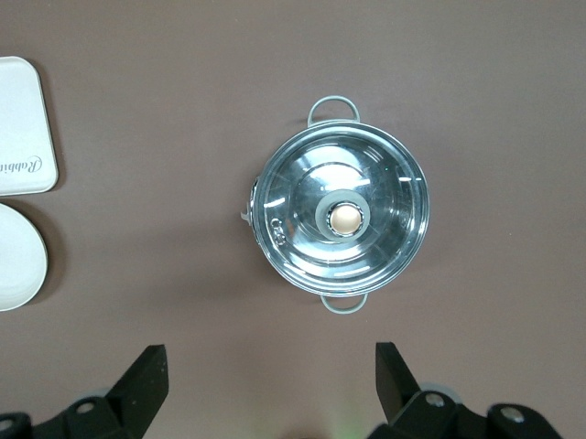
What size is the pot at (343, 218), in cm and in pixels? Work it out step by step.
True size ≈ 24.2 cm
Edges: (284, 277), (398, 140)
Size in the image = sqrt((398 - 284)^2 + (277 - 140)^2) = 178 px
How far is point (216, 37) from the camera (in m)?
0.574
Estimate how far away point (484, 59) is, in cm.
57.3
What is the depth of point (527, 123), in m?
0.588
